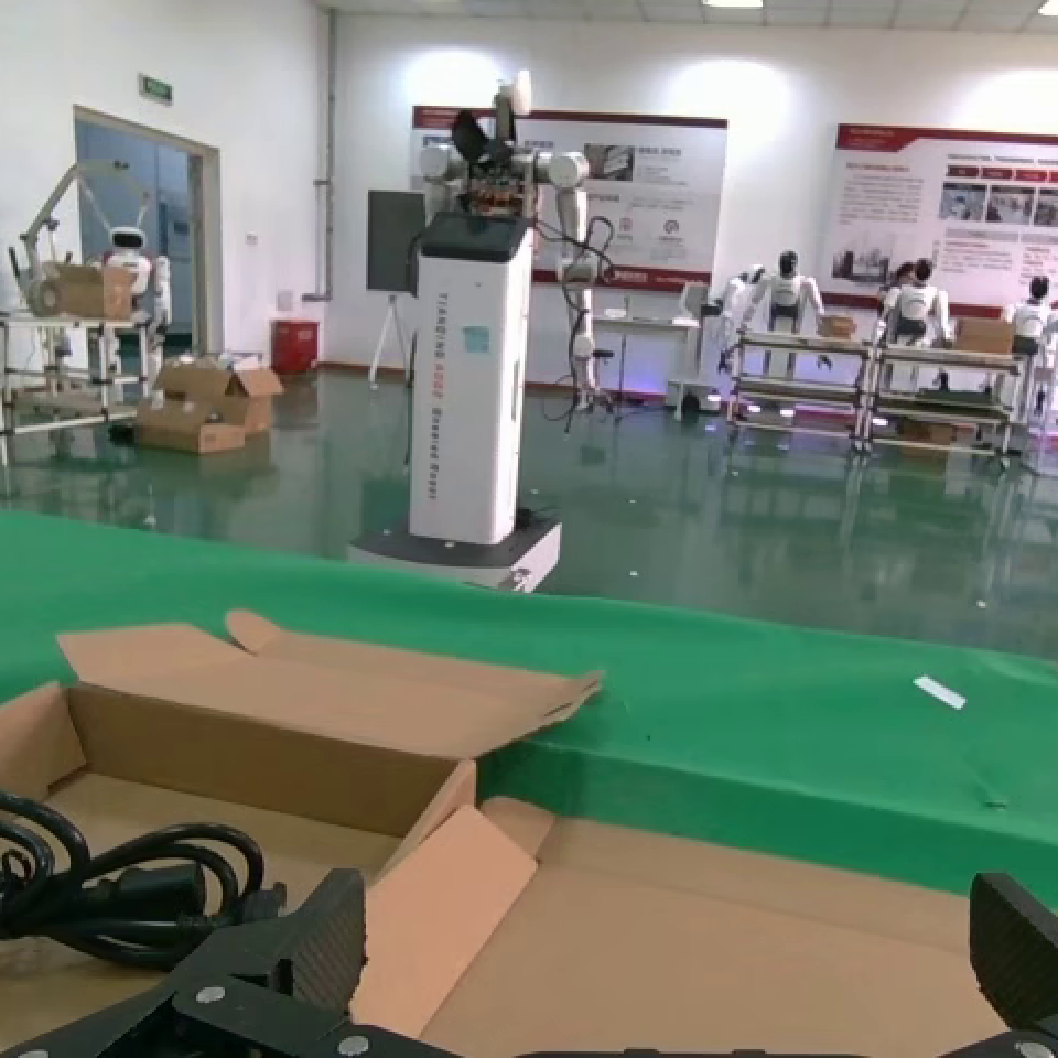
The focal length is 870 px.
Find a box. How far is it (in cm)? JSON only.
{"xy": [977, 336], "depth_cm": 579.5}
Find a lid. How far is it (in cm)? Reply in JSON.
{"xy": [501, 704], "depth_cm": 57.6}
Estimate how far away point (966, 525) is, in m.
4.322
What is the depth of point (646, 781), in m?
0.511
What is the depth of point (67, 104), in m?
5.057
